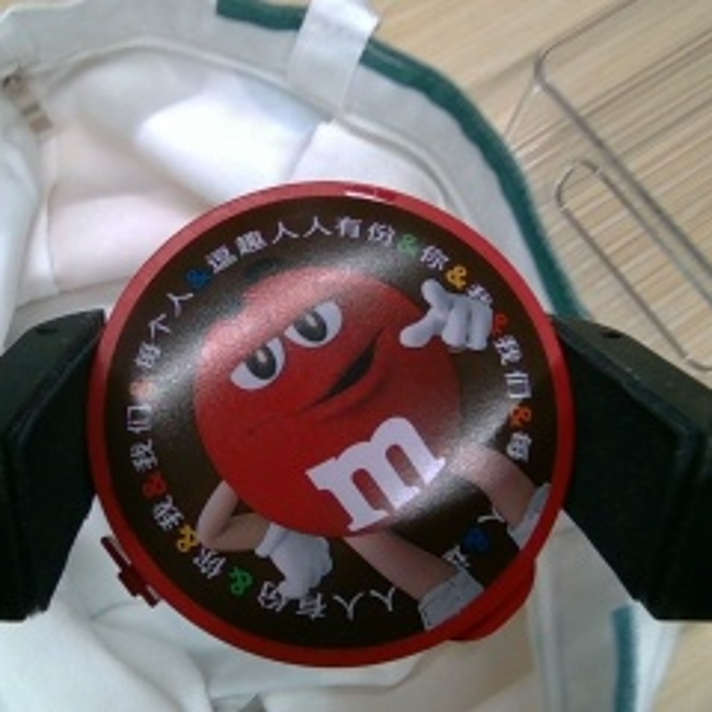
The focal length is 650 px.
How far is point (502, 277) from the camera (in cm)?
9.0
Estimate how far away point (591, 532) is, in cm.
8.9
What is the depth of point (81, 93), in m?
0.259
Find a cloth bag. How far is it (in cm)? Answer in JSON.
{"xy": [146, 108], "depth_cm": 25.3}
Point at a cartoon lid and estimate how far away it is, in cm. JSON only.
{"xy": [333, 399], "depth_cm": 8.8}
